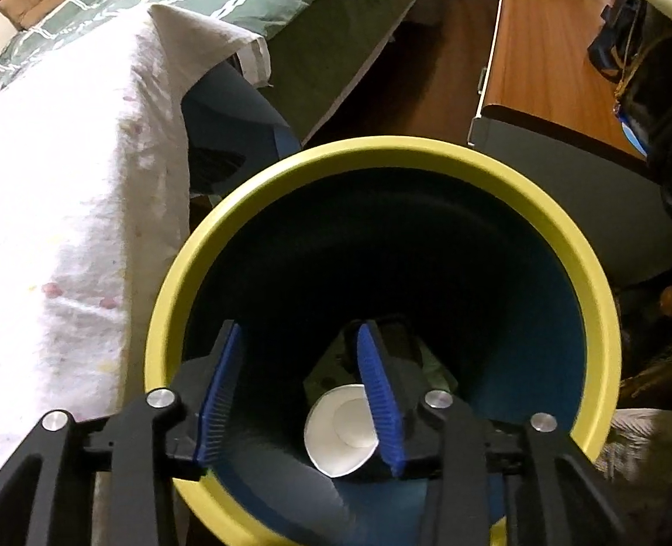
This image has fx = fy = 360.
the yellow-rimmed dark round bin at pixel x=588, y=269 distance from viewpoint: 14.9 centimetres.
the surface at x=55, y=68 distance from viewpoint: 22.9 centimetres.
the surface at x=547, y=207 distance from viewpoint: 16.7 centimetres.
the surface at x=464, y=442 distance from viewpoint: 6.7 centimetres.
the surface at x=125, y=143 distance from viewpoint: 17.6 centimetres.
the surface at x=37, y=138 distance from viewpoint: 19.1 centimetres.
